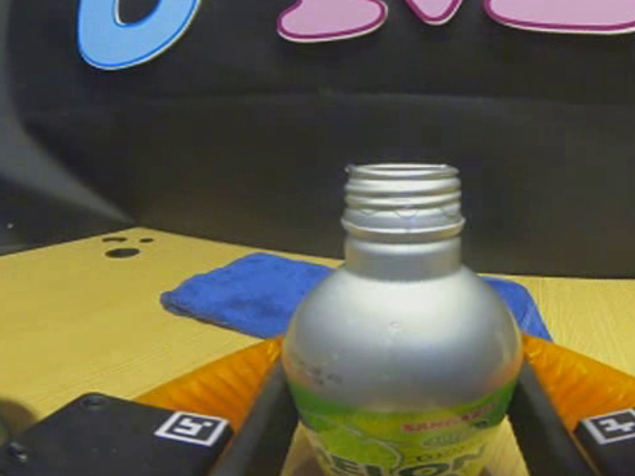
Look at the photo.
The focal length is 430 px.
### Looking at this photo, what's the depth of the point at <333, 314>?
About 0.094 m.

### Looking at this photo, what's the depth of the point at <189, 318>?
About 0.395 m.

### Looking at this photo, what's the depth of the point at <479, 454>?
About 0.108 m.

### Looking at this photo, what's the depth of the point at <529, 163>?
About 0.357 m.

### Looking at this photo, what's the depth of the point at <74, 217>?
About 0.596 m.

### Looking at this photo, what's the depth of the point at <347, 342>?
About 0.089 m.

